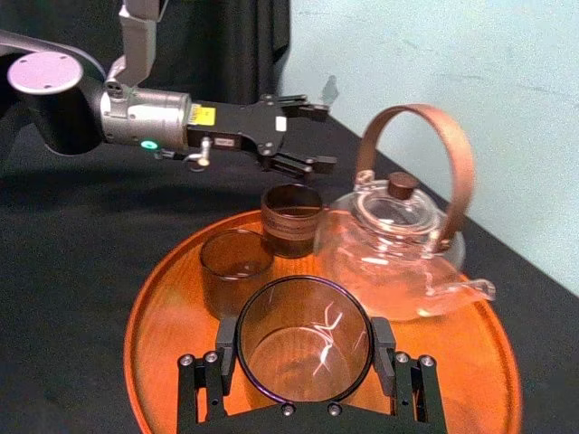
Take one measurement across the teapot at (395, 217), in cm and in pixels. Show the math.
Real span ~ 18.4 cm
Edges: (378, 114), (412, 318)
Span in pixels = sqrt((412 - 378)**2 + (318 - 114)**2) = 207 px
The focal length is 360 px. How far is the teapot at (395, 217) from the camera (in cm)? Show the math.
Distance = focal length * real span / span in pixels = 360 * 18.4 / 207 = 32.0 cm
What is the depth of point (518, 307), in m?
0.364
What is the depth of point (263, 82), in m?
0.981
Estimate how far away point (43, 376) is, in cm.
27.4
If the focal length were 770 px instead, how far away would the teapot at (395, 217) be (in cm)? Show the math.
Distance = focal length * real span / span in pixels = 770 * 18.4 / 207 = 68.4 cm
